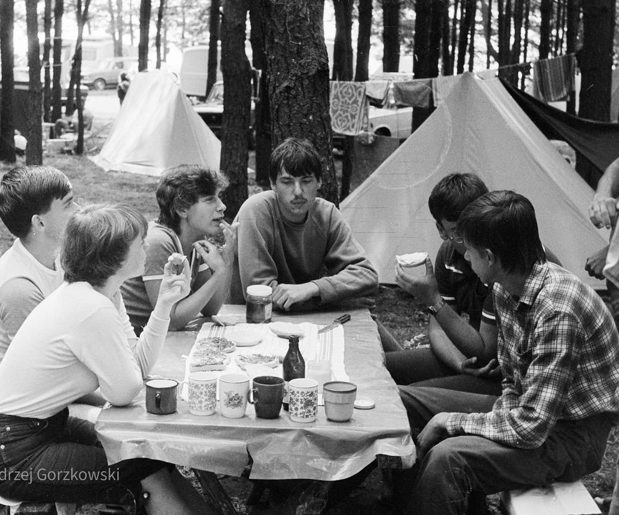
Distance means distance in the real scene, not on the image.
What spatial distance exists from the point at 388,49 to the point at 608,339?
7607 millimetres

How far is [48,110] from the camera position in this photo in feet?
59.3

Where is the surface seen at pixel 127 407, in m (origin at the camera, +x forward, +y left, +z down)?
(2.38, 0.57, 0.47)

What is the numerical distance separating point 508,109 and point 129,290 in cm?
425

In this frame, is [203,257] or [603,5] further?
[603,5]

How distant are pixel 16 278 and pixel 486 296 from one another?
1.81 metres

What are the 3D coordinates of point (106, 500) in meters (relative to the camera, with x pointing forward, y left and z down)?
(2.45, 0.66, 0.79)

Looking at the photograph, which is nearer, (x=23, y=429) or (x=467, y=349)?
(x=23, y=429)

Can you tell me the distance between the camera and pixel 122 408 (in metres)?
2.37

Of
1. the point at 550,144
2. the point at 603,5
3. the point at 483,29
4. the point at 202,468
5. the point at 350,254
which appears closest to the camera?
the point at 202,468

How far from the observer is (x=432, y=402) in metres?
2.93

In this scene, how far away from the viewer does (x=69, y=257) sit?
240 centimetres

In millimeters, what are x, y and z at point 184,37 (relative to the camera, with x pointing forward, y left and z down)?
(31125, 5156, -9117)

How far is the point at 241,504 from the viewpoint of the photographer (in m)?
3.28

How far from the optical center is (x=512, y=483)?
2.47 m

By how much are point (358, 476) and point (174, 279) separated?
1.02m

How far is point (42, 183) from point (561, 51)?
756 inches

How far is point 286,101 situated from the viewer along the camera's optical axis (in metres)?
4.96

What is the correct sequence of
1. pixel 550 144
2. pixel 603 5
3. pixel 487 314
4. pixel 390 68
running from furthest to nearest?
pixel 390 68, pixel 603 5, pixel 550 144, pixel 487 314

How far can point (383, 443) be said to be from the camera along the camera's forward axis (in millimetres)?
2240

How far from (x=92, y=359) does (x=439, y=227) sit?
163 centimetres

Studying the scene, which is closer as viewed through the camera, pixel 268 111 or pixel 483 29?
pixel 268 111

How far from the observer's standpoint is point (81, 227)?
7.89 feet
